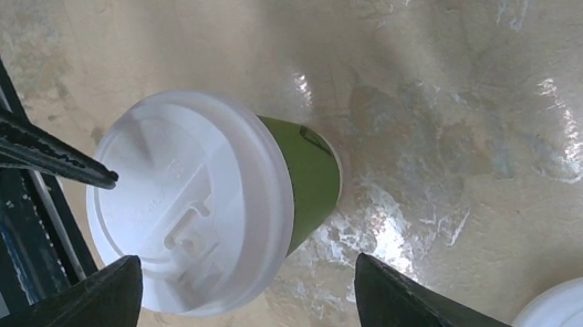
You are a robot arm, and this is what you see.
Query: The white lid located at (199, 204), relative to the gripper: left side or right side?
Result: Left, as far as I can tell.
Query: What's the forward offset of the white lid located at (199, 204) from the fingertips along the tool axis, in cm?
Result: 1.9 centimeters or so.
